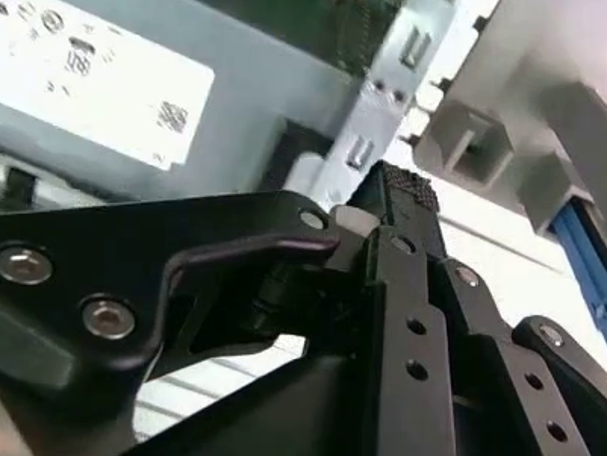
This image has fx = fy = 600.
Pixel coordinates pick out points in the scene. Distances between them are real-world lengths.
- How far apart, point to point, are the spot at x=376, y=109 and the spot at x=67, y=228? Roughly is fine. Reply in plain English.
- The 3D distance between the spot at x=376, y=109 and the spot at x=67, y=228 comes to 12 cm.
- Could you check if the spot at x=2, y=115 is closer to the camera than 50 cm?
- Yes
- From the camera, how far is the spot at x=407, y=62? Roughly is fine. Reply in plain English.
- From where the picture was taken, the spot at x=407, y=62 is about 18 cm away.
